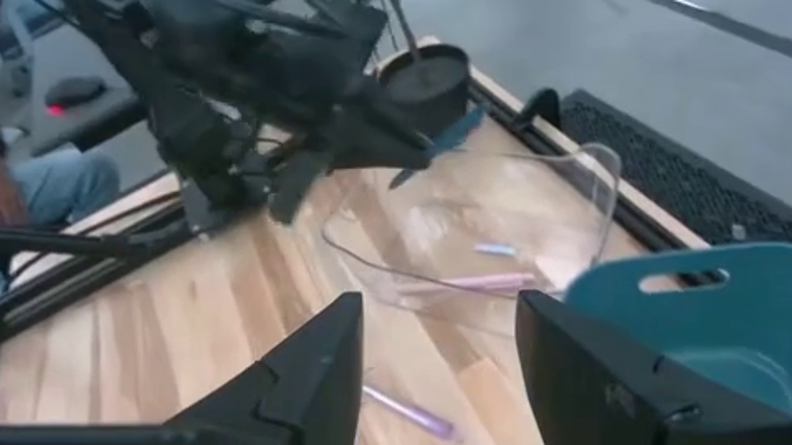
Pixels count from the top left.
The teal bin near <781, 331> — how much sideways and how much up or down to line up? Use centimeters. Go 28.0 centimeters right and 16.1 centimeters down.
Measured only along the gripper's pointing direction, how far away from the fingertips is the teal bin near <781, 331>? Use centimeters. That'd be 24.4 centimeters.
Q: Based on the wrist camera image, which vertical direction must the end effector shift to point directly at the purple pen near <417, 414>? Down in the wrist-cam view.
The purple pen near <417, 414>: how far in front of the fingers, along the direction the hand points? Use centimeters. The purple pen near <417, 414> is 29.1 centimeters ahead.
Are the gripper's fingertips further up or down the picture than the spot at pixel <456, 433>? The gripper's fingertips are further up in the picture.
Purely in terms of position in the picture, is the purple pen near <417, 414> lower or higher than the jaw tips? In the picture, the purple pen near <417, 414> appears lower than the jaw tips.
